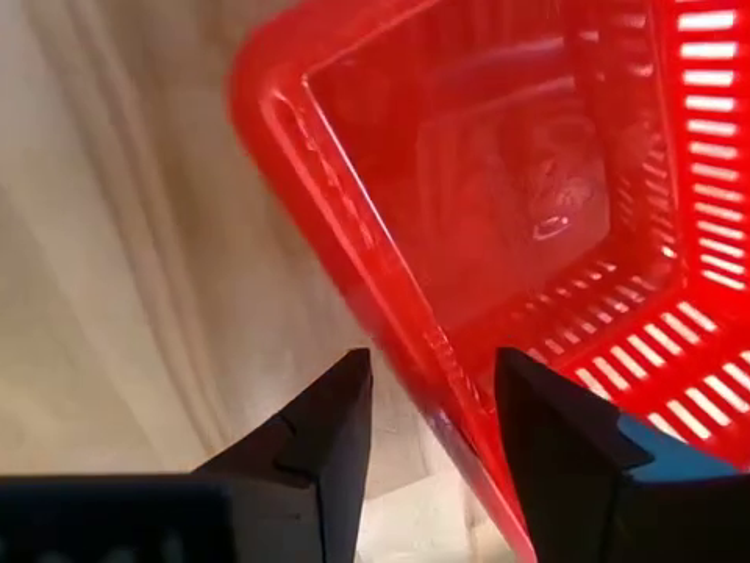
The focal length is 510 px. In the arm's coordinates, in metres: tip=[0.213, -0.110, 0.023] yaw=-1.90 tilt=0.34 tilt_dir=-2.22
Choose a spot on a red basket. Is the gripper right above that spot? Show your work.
Red basket: pixel (571, 235)
Spot straight below the gripper: (386, 290)
Offset right in the image ≈ 0.059 m
Offset up in the image ≈ 0.010 m
Image right, in the arm's axes = (cos(yaw), sin(yaw)) = (cos(-1.90), sin(-1.90)) = (-0.323, -0.946)
Image up, in the arm's axes = (-sin(yaw), cos(yaw)) = (0.946, -0.323)
Move = offset right × image right + offset up × image up = 0.059 × (-0.323, -0.946) + 0.010 × (0.946, -0.323) = (-0.010, -0.059) m
Target = tip + move = (0.213, -0.110) + (-0.010, -0.059) = (0.203, -0.169) m
Distance to move = √((-0.010)² + (-0.059)²) = 0.060 m
Lined up (within 0.02 m)? 0.060 ≥ 0.02, so no
